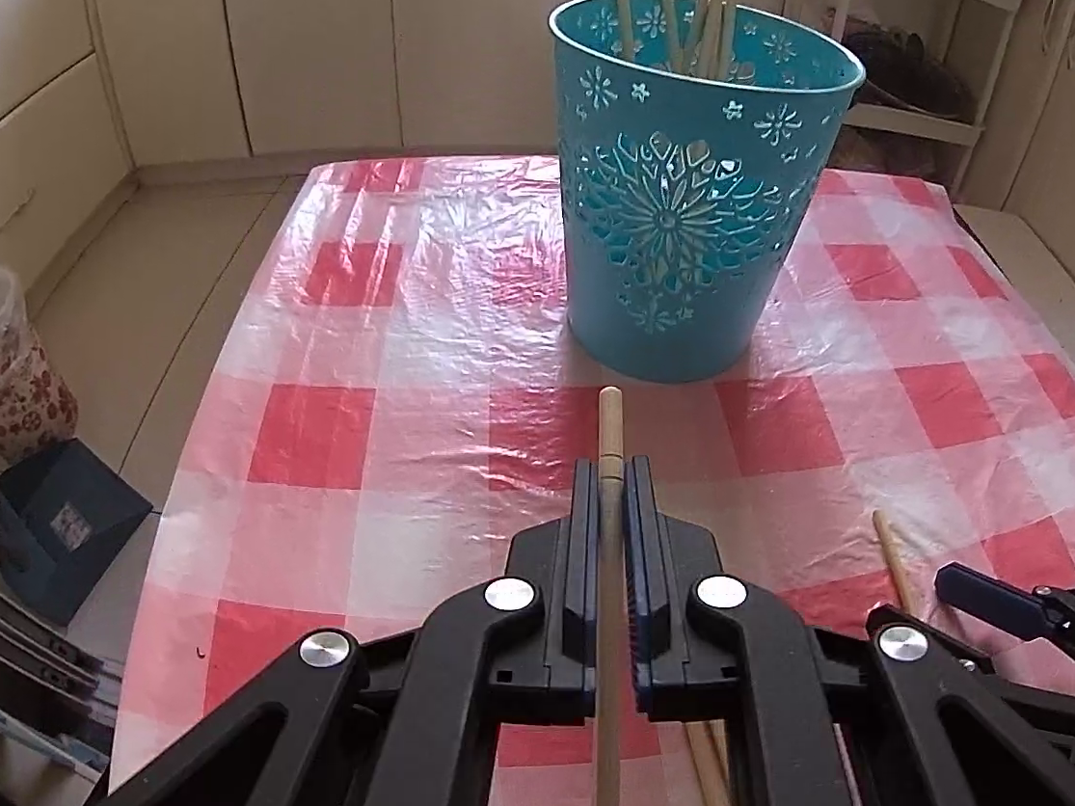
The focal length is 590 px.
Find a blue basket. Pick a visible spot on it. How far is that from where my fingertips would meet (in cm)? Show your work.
Where the fingertips would meet: pixel (599, 479), depth ≈ 13.1 cm
Blue basket: pixel (683, 221), depth ≈ 21.7 cm
Forward = object depth − fingertip depth = 21.7 − 13.1 = 8.6 cm
Right of the fingertips ≈ 3.1 cm
Down from the fingertips ≈ -7.3 cm
Total distance = √(forward² + right² + down²) = √(8.6² + 3.1² + (-7.3)²) = 11.7 cm
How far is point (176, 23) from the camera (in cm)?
88.5
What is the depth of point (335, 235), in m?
0.346
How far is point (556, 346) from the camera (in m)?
0.303
